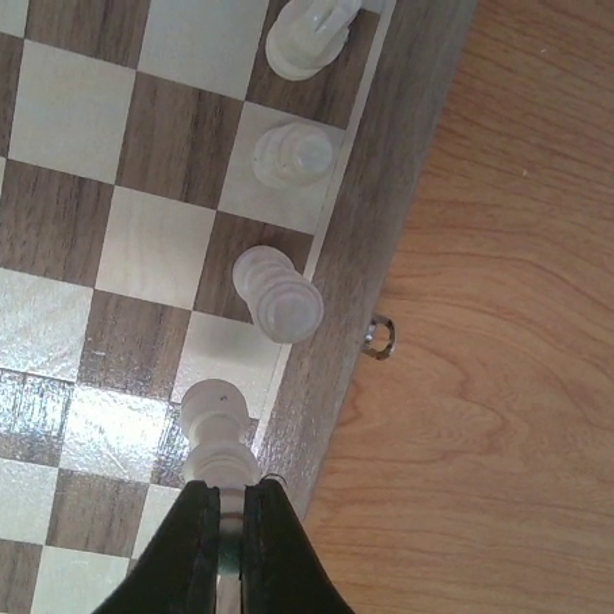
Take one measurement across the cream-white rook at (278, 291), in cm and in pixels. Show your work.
Actual size ≈ 1.4 cm
Edge pixels: (252, 317), (298, 273)
Apparent size = sqrt((298 - 252)^2 + (317 - 273)^2) = 64 px
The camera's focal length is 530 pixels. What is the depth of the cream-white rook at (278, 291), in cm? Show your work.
Depth = focal length * actual size / apparent size = 530 * 1.4 / 64 = 11.6 cm
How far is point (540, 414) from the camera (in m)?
0.209
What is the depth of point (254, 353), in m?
0.166
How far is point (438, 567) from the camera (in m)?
0.227
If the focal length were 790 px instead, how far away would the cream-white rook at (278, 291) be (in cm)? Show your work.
Depth = focal length * actual size / apparent size = 790 * 1.4 / 64 = 17.3 cm
